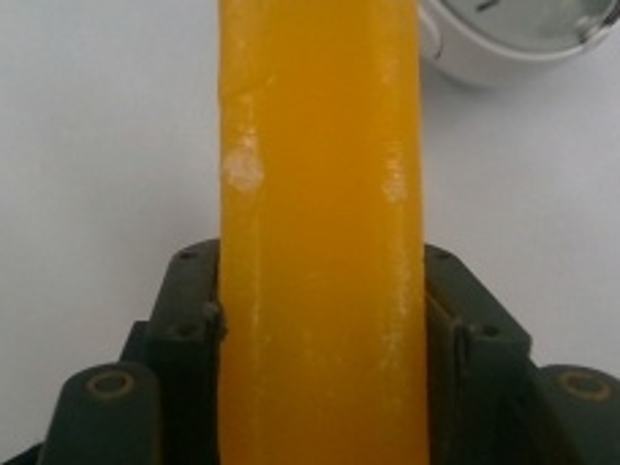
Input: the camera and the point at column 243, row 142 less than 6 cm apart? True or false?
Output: false
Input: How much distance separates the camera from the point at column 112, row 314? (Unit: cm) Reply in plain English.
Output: The camera sees the point at column 112, row 314 at a depth of 20.8 cm.
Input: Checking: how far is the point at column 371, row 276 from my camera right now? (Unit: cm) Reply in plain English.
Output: The point at column 371, row 276 lies at roughly 8.4 cm from the camera.
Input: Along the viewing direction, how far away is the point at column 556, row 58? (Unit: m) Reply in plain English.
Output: The camera sees the point at column 556, row 58 at a depth of 0.193 m.
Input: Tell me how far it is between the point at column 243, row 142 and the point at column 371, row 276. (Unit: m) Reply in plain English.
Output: The actual distance between the point at column 243, row 142 and the point at column 371, row 276 is close to 0.027 m.
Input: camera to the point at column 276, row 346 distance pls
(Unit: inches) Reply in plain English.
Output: Looking through the camera, the point at column 276, row 346 is about 3.2 in away.
